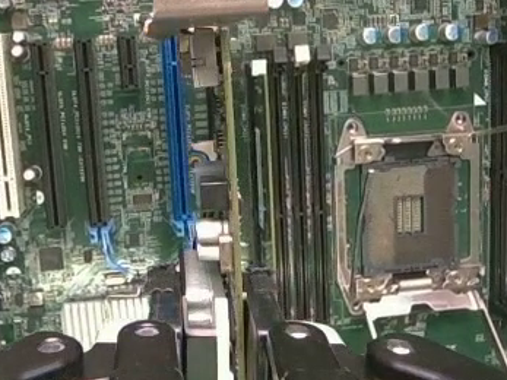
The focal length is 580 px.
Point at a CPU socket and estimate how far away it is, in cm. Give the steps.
Position in the image: (408, 236)
Edges: (336, 215), (478, 210)
Size in pixels = sqrt((478 - 336)**2 + (215 - 210)**2) = 142 px
Real size ~ 7.5 cm
Depth = focal length * real size / size in pixels = 580 * 7.5 / 142 = 30.6 cm
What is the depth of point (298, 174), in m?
0.285
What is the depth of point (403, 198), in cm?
29.1
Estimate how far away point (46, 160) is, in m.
0.275
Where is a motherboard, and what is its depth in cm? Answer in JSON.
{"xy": [97, 141], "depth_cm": 27.4}
